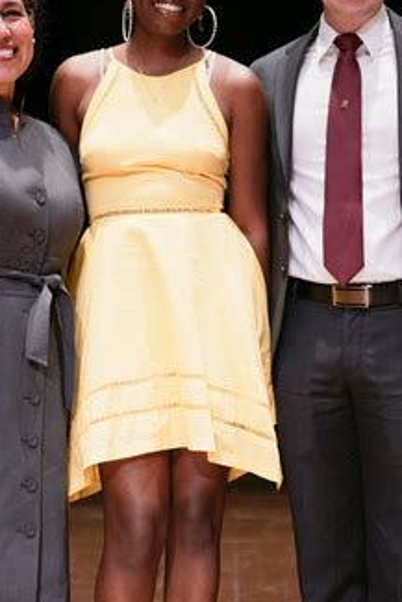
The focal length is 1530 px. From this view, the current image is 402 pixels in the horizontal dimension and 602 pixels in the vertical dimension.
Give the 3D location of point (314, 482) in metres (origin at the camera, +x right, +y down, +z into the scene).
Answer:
(0.21, 0.33, 2.83)

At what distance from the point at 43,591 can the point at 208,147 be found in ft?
2.74

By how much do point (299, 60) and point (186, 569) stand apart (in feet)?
3.18

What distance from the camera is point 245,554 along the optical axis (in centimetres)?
485

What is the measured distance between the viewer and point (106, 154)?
2.75 meters

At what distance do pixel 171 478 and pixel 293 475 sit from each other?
23 centimetres

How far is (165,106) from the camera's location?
2.77 m

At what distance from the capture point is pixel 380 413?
276 centimetres

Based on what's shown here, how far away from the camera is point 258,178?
9.34 ft

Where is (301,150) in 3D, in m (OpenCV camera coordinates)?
(0.19, -0.28, 2.82)

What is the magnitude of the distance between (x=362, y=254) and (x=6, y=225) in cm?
63

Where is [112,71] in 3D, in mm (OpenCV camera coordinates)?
(-164, -424, 2816)

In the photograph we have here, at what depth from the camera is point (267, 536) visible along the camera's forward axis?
5116mm

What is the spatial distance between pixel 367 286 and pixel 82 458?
0.59 meters

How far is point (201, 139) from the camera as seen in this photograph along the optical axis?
2762mm

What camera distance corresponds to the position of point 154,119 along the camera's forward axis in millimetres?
2762

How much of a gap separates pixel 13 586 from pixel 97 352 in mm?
425

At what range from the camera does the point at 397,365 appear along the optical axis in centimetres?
273
